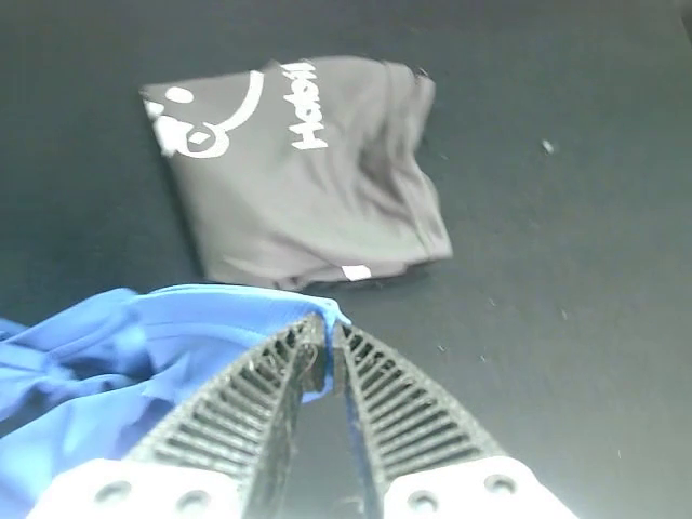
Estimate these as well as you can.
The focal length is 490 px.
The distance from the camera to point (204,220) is 30.7 cm.
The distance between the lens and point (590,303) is 37.6 cm.
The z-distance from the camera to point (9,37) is 34.0 cm.
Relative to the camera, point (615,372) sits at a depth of 36.6 cm.
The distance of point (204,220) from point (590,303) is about 28.9 cm.
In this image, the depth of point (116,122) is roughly 34.1 cm.
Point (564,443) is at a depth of 34.8 cm.
